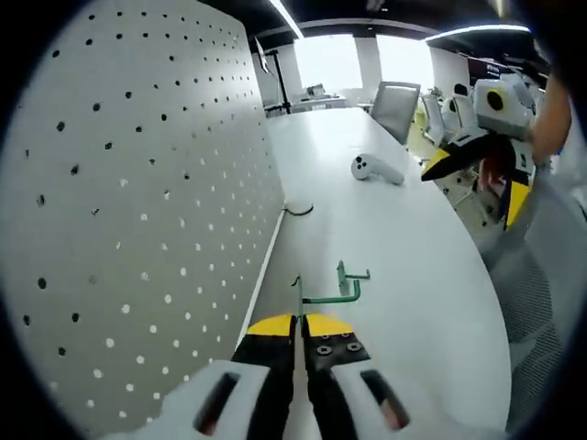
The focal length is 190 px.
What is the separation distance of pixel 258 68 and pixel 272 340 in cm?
537.2

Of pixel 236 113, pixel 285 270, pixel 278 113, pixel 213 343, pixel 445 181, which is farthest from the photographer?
pixel 278 113

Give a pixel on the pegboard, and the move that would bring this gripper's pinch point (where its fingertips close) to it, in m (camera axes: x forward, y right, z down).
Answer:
(138, 229), offset (-0.036, -0.093, -0.047)

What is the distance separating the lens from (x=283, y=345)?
70mm

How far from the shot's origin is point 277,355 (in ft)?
0.205

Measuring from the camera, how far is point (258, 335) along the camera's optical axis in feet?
0.252

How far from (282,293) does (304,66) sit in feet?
18.207

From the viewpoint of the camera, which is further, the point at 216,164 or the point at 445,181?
the point at 445,181

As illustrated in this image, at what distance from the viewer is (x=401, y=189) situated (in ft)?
1.248

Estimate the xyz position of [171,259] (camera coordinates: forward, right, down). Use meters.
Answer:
(0.116, -0.088, 0.026)

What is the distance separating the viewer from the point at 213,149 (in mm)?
164

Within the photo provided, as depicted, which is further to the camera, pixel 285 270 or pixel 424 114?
pixel 424 114

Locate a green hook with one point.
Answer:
(330, 300)

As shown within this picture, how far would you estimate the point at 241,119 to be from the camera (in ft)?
0.705

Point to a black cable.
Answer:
(298,214)

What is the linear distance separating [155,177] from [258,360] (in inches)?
4.79

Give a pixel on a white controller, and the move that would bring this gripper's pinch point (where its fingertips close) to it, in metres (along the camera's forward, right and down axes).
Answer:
(376, 169), offset (0.279, 0.186, -0.175)

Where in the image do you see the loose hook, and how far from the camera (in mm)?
(341, 276), 230 mm

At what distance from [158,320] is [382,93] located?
1.386 metres

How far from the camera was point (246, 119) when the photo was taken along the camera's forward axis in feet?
0.746

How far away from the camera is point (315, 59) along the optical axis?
3699 mm

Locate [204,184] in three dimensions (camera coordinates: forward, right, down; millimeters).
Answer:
(156, -80, -35)
